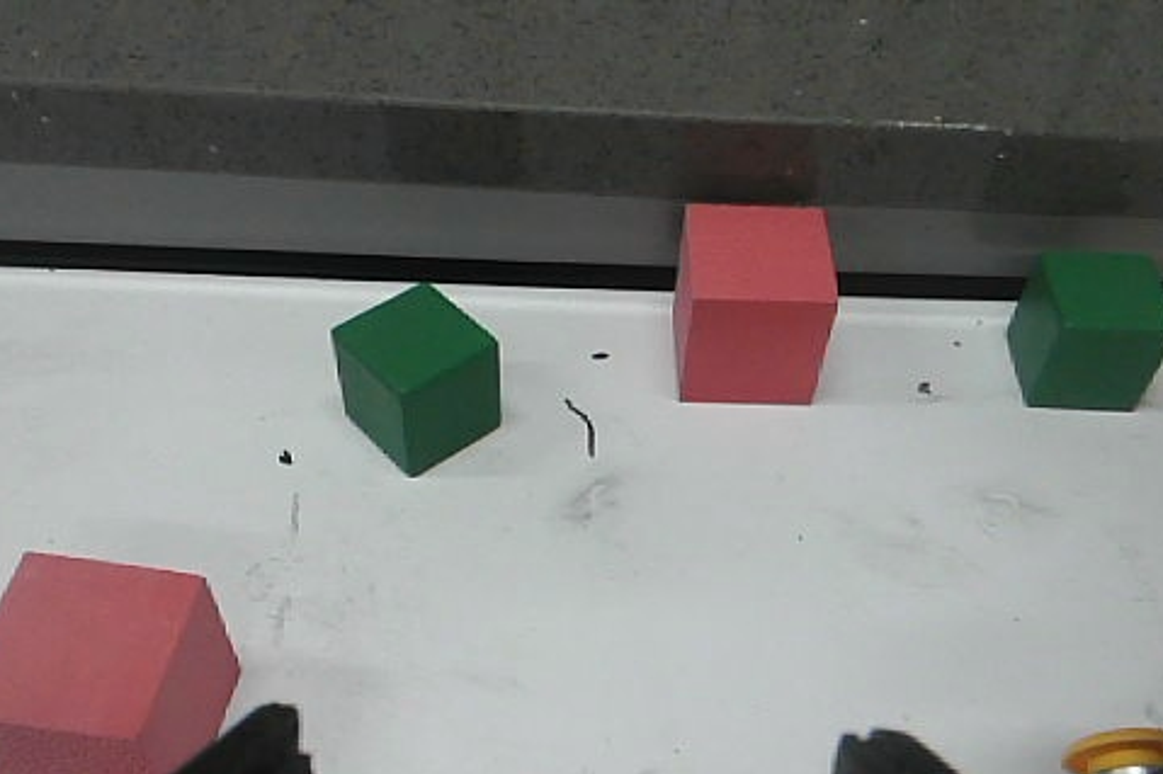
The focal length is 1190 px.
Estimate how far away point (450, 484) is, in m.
0.48
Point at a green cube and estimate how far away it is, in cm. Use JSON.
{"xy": [413, 357], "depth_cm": 45.6}
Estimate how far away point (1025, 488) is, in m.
0.49
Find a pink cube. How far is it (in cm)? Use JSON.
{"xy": [100, 673], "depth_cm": 35.4}
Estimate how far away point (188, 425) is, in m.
0.49
